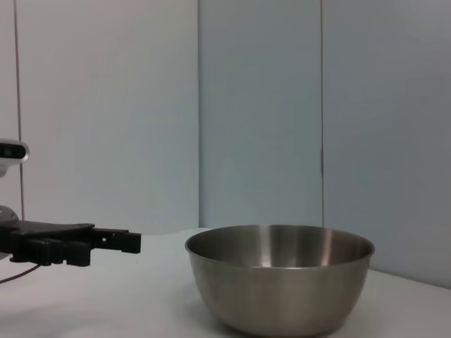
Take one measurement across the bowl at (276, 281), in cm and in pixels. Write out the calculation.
Real size ≈ 17.6 cm
Edges: (195, 280), (364, 280)
Size in the image = 364 − 195 = 169 px
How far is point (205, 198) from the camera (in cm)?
107.7
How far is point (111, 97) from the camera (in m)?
0.916
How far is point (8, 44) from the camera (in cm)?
78.2
